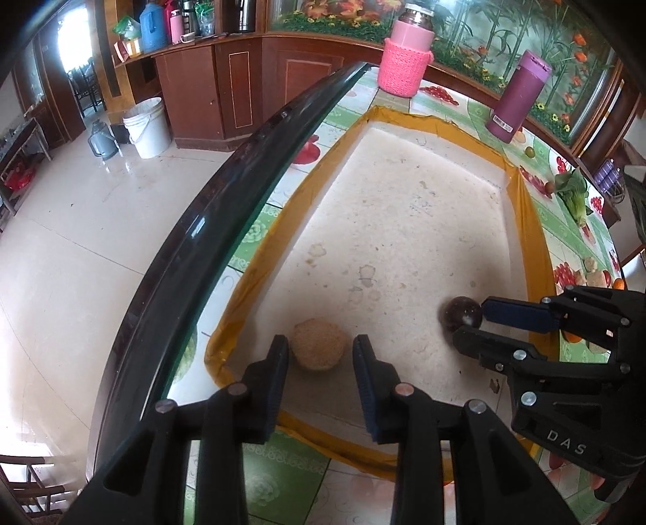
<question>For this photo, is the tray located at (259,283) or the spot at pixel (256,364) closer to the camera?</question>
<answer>the spot at pixel (256,364)</answer>
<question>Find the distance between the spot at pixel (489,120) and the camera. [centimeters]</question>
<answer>~33.6 cm</answer>
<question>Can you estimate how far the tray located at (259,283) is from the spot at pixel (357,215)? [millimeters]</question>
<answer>~95 mm</answer>
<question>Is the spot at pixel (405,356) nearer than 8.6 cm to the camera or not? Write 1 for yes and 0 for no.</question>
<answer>0</answer>
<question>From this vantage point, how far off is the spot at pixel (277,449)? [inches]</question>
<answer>~4.3 in</answer>
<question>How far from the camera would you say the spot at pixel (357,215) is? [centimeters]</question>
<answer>~18.3 cm</answer>
